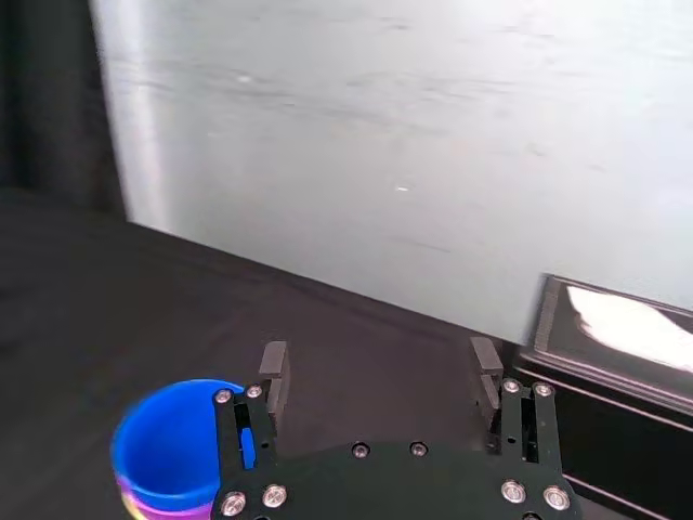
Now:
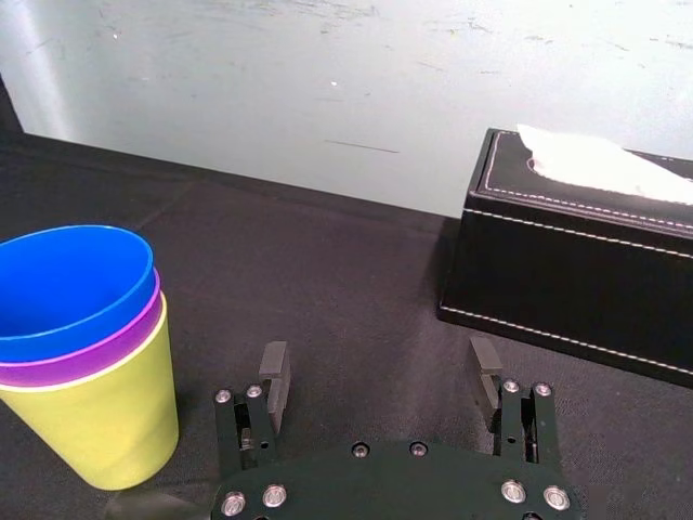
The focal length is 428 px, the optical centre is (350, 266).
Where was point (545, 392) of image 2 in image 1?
on the gripper
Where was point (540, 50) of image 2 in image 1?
[599, 177]
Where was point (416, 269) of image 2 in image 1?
[468, 396]
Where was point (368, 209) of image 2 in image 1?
[426, 326]
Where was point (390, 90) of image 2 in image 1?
[453, 200]
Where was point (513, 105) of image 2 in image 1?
[572, 223]
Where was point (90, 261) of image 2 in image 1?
[205, 403]
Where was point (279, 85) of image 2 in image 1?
[352, 186]
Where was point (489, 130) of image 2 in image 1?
[543, 274]
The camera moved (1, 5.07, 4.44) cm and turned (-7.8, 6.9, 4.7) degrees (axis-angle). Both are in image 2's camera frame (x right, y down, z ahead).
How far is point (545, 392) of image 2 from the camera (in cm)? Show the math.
Same point in image 1: it moves with the camera, so can't triangulate
Depth by eye ≈ 15.5 cm
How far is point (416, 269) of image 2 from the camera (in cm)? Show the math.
Same point in image 1: (468, 396)
Lens distortion: small
With the camera's turn undone = (468, 396) rotated by (7.8, -6.9, -4.7) degrees = (419, 325)
Disparity in y = 325 - 269 = 56 px
Pixels from centre = 325 - 266 = 59 px
Depth = (focal length * move down - pixels from centre * move ahead) / disparity = (428 * 5.07 - 59 * 4.44) / 56 = (2169.96 - 261.96) / 56 = 1908 / 56 = 34.1 cm
